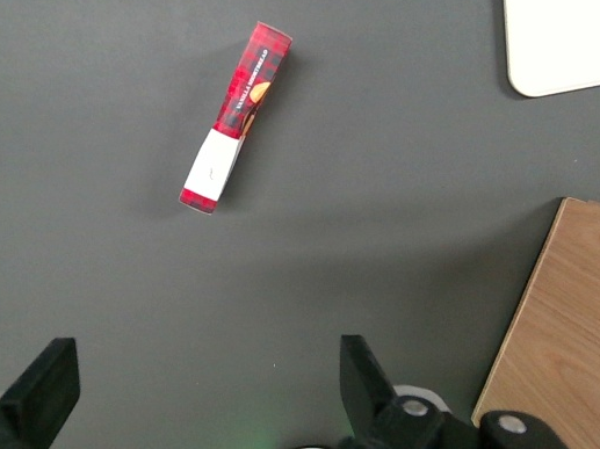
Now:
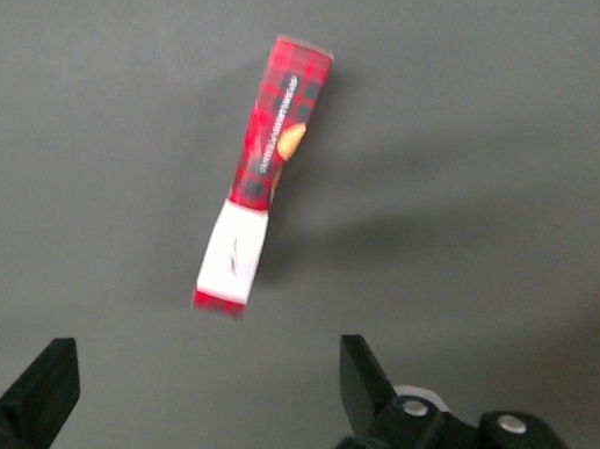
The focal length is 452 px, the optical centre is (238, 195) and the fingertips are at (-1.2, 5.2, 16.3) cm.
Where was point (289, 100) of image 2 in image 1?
[261, 64]
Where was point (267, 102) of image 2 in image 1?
[246, 64]
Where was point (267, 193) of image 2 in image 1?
[240, 124]
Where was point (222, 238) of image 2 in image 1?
[205, 154]
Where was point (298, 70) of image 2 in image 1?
[269, 45]
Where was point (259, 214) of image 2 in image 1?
[233, 137]
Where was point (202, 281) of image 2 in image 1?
[188, 184]
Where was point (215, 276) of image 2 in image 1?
[197, 181]
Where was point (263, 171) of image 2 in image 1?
[239, 108]
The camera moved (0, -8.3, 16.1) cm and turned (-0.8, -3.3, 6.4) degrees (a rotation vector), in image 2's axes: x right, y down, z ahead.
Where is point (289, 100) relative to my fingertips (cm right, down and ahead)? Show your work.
In image 1: (261, 64)
Lens distortion: small
Without the rotation = (261, 64) rotated by (0.8, 3.3, -6.4) degrees = (272, 53)
Shift in y = 53 − 100 = -47 px
Pixels from centre = 53 − 195 = -142 px
Depth = (focal length × move down − pixels from centre × move ahead) / shift = (452 × (-8.3) − (-142) × 16.1) / (-47) = (-3751.6 − (-2286.2)) / (-47) = -1465.4 / (-47) = 31.2 cm
Right of the camera = (x − centre x) × depth / focal length = (289 − 238) × 31.2 / 452 = 3.5 cm
Down from the camera = (y − centre y) × depth / focal length = (100 − 195) × 31.2 / 452 = -6.6 cm
From the fingertips = (right, down, depth) − fingertips = (3.5, -6.6, 31.2) − (-1.2, 5.2, 16.3) = (4.7, -11.8, 14.9) cm
Would the fingertips close on that exact spot? no
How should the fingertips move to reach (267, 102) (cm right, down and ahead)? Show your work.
In image 1: (246, 64)
Lens distortion: small
Without the rotation = (246, 64) rotated by (0.8, 3.3, -6.4) degrees = (257, 55)
Shift in y = 55 − 102 = -47 px
Pixels from centre = 55 − 195 = -140 px
Depth = (focal length × move down − pixels from centre × move ahead) / shift = (452 × (-8.3) − (-140) × 16.1) / (-47) = (-3751.6 − (-2254)) / (-47) = -1497.6 / (-47) = 31.9 cm
Right of the camera = (x − centre x) × depth / focal length = (267 − 238) × 31.9 / 452 = 2.0 cm
Down from the camera = (y − centre y) × depth / focal length = (102 − 195) × 31.9 / 452 = -6.6 cm
From the fingertips = (right, down, depth) − fingertips = (2.0, -6.6, 31.9) − (-1.2, 5.2, 16.3) = (3.2, -11.8, 15.6) cm
Would the fingertips close on that exact spot? no
